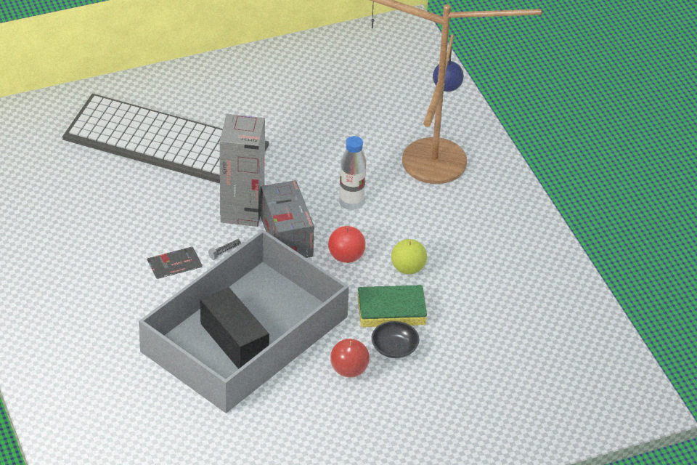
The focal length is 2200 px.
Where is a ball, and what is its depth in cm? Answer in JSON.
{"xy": [450, 76], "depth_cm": 398.7}
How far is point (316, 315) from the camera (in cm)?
367.4
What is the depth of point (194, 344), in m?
3.704
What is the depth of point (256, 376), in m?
3.619
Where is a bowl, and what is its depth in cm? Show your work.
Location: (395, 339)
Endpoints: (372, 339), (419, 339)
Apparent size = 419 − 372 = 47 px
Real size ≈ 8.0 cm
Distance from the camera = focal length × real size ÷ apparent size = 2200 × 8.0 ÷ 47 = 374.5 cm
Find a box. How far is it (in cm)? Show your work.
Location: (287, 216)
Endpoints: (273, 184), (299, 253)
Apparent size = √((299 − 273)² + (253 − 184)²) = 74 px
Real size ≈ 13.5 cm
Distance from the camera = focal length × real size ÷ apparent size = 2200 × 13.5 ÷ 74 = 401.4 cm
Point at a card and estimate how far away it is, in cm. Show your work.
Location: (174, 262)
Endpoints: (152, 268), (198, 256)
Apparent size = √((198 − 152)² + (268 − 256)²) = 48 px
Real size ≈ 8.4 cm
Distance from the camera = focal length × real size ÷ apparent size = 2200 × 8.4 ÷ 48 = 385.0 cm
